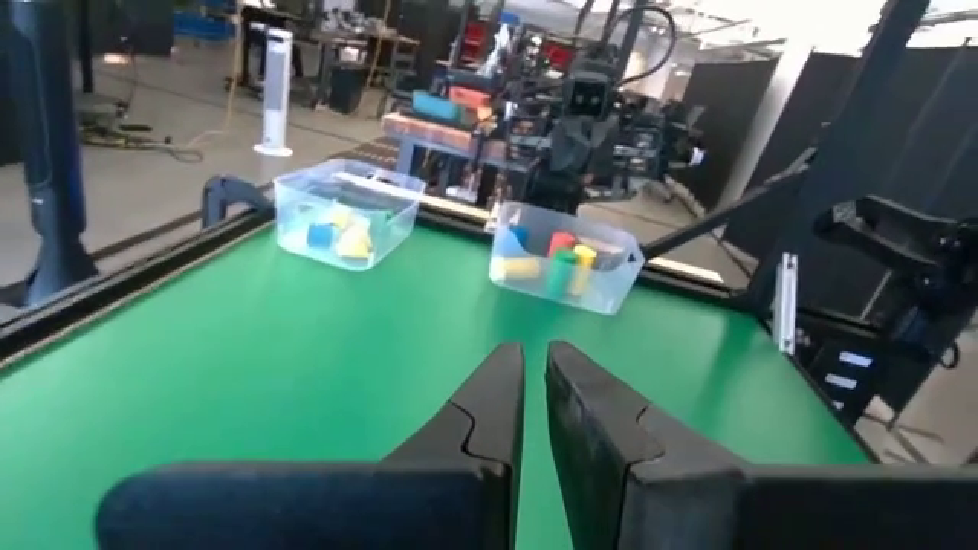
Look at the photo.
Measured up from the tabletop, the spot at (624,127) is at 22.7cm.
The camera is 28.4cm above the tabletop.
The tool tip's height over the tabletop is 22.3cm.
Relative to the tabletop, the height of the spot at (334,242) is 2.8cm.
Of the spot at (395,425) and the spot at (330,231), the spot at (395,425) is lower.
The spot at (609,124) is 22.8cm above the tabletop.
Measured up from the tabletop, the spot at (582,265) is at 5.2cm.
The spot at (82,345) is 0.0cm above the tabletop.
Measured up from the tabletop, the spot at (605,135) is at 21.6cm.
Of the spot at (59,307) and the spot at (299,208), the spot at (59,307) is lower.
